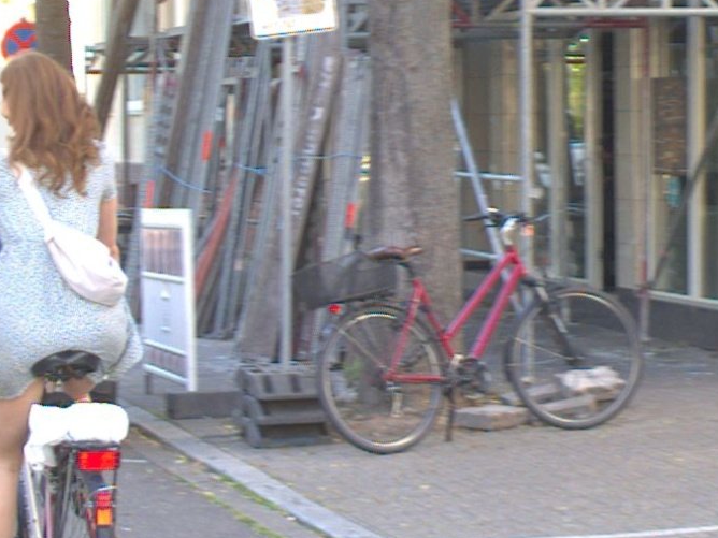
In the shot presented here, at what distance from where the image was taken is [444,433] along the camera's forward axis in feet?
57.6

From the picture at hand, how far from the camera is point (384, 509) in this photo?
50.9 feet

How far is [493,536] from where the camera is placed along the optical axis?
47.5 feet

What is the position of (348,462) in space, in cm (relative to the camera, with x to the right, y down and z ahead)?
(-5, 91, 1748)

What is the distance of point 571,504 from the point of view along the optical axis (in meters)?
15.4

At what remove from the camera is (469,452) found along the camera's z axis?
57.9ft

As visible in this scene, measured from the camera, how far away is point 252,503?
16077 mm

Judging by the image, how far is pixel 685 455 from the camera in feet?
55.9

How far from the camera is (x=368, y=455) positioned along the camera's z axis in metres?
17.7

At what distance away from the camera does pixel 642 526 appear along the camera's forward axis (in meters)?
14.5
